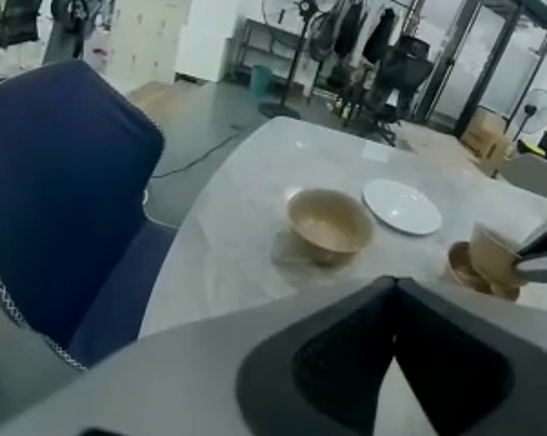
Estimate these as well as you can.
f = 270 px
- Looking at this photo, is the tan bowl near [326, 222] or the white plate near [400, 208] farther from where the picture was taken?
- the white plate
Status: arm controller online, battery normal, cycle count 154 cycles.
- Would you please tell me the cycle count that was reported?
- 154 cycles
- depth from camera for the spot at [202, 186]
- approximately 1.597 m
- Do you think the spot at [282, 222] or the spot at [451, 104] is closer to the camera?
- the spot at [282, 222]
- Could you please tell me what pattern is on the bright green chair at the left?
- The chair at the left is actually dark blue, not bright green, and its fabric looks plain.
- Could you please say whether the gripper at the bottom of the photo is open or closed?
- The gripper looks closed, with the tips of its dark jaws meeting.
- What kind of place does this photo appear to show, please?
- An indoor office or workshop space
